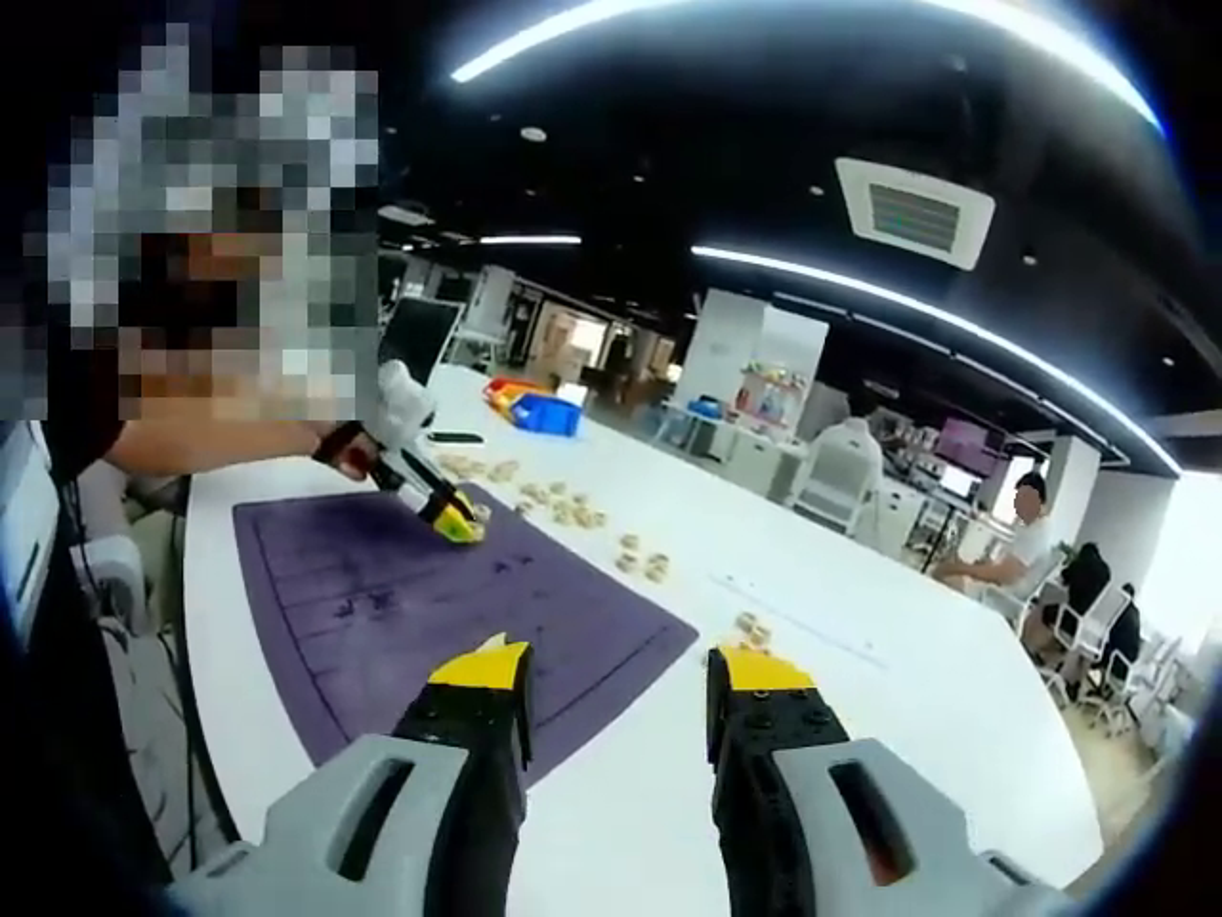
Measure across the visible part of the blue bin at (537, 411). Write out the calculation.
Physical size ≈ 17.7 cm
Opposite edges: (512, 408), (578, 419)
Apparent size = √((578 − 512)² + (419 − 408)²) = 67 px
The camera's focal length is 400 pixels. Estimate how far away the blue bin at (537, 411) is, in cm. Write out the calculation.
Distance = focal length × physical size / apparent size = 400 × 17.7 / 67 = 105.7 cm
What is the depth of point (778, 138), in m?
1.658
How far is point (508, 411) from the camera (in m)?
1.041
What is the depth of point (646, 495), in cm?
78.9
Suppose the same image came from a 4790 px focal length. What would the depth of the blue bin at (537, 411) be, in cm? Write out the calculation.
Distance = focal length × physical size / apparent size = 4790 × 17.7 / 67 = 1265.4 cm
